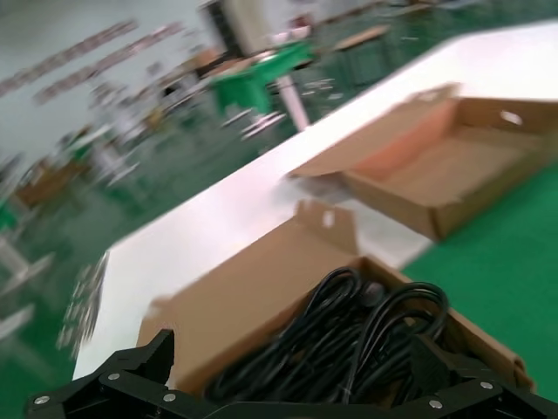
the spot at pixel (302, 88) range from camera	4.94 m
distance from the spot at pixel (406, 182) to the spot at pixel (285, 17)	7.03 m
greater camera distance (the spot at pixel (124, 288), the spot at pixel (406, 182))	The spot at pixel (124, 288)
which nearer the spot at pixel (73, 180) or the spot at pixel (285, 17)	The spot at pixel (73, 180)
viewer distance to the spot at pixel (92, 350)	0.54 m
